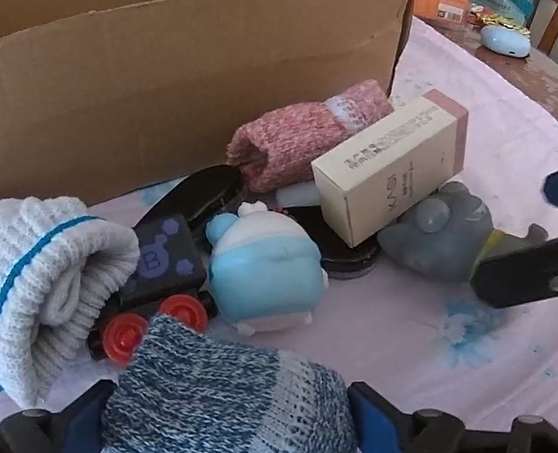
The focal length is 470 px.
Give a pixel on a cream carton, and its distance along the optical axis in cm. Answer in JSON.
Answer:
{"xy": [388, 170], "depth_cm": 19.0}

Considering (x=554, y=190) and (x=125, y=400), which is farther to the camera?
(x=554, y=190)

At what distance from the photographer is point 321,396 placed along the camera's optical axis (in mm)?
129

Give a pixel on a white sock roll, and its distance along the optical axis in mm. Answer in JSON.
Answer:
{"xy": [20, 288], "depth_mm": 119}

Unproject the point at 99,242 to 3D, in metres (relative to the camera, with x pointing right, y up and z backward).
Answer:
(-0.056, -0.004, -0.139)

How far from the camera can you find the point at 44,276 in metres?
0.12

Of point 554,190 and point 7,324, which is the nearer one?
point 7,324

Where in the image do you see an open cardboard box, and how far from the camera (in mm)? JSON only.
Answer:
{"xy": [139, 65], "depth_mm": 193}

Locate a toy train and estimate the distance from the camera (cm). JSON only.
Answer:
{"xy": [157, 288], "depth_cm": 16.7}

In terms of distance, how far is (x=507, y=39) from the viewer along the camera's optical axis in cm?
44.6

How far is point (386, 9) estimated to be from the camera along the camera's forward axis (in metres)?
0.24

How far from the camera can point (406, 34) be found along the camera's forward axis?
0.27 m

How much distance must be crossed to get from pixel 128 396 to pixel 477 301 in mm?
170

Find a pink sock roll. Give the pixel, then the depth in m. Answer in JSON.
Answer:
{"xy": [301, 139], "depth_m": 0.204}

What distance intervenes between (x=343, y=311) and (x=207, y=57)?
0.13 metres

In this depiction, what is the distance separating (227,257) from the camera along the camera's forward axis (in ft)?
0.56

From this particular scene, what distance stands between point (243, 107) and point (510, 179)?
0.18 m

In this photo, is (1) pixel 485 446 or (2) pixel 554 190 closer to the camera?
(1) pixel 485 446

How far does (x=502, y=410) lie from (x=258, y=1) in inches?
8.34

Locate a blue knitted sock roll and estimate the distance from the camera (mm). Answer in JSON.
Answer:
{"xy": [227, 432], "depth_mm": 116}

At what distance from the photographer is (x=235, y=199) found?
0.726 feet

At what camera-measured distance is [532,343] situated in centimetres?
20.0

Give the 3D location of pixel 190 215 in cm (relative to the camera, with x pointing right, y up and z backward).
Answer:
(-4.0, 0.5, -20.8)
